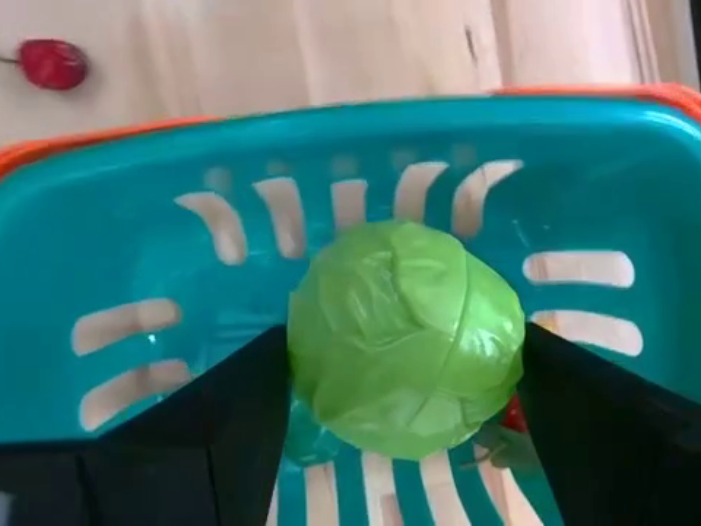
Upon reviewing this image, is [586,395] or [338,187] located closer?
[586,395]

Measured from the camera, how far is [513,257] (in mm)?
212

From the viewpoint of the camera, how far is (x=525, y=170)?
16.5 centimetres

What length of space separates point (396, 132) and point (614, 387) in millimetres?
70

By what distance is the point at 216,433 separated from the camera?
0.063 metres

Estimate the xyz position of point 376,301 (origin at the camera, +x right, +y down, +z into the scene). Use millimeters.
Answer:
(5, 7, 87)

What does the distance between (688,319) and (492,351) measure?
0.104 m

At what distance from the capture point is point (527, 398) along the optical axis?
94mm

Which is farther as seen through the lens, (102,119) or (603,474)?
(102,119)

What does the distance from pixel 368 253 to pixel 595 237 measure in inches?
5.01

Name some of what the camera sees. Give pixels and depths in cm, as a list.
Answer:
- green cabbage [408,339]: 8.6 cm
- teal basket [62,263]: 13.8 cm

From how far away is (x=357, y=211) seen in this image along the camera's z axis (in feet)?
0.663

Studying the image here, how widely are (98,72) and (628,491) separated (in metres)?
0.228

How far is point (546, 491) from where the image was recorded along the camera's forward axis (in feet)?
0.614

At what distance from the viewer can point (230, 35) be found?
0.204m

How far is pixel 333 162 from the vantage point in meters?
0.137

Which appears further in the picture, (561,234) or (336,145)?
(561,234)

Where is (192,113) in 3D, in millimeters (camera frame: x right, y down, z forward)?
(-68, -64, 205)
